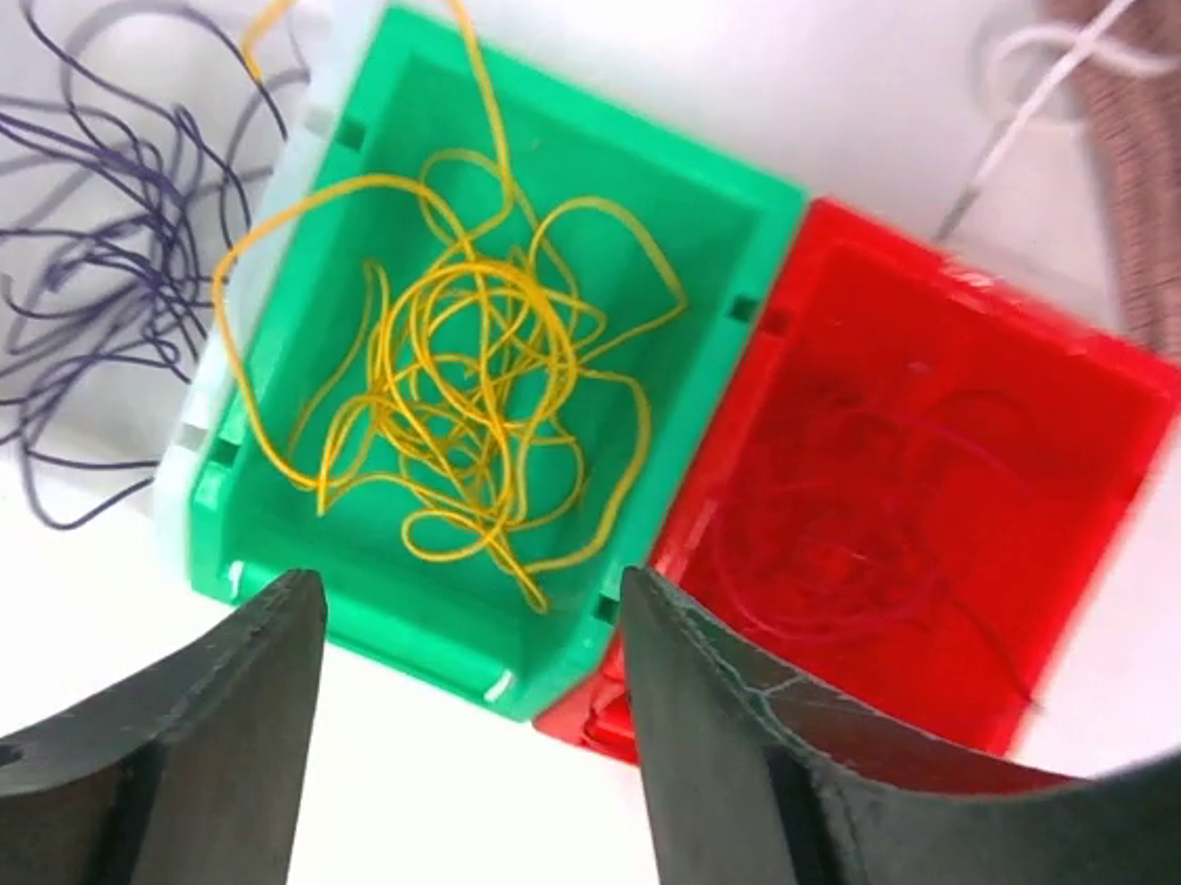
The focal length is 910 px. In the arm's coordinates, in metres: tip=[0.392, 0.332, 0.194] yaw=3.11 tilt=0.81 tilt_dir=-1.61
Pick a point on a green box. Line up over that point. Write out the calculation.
Green box: pixel (433, 616)
Going straight down, the gripper lands at: (465, 494)
Error right in the image ≈ -0.010 m
Error up in the image ≈ -0.039 m
Image right, in the arm's axes = (cos(yaw), sin(yaw)) = (cos(3.11), sin(3.11)) = (-1.000, 0.032)
Image up, in the arm's axes = (-sin(yaw), cos(yaw)) = (-0.032, -1.000)
Move = error right × image right + error up × image up = -0.010 × (-1.000, 0.032) + (-0.039) × (-0.032, -1.000) = (0.011, 0.039) m
New position = tip + move = (0.392, 0.332) + (0.011, 0.039) = (0.403, 0.371) m
Distance to move = √(0.011² + 0.039²) = 0.041 m
Lined up before the move (within 0.02 m)? 0.041 ≥ 0.02, so no
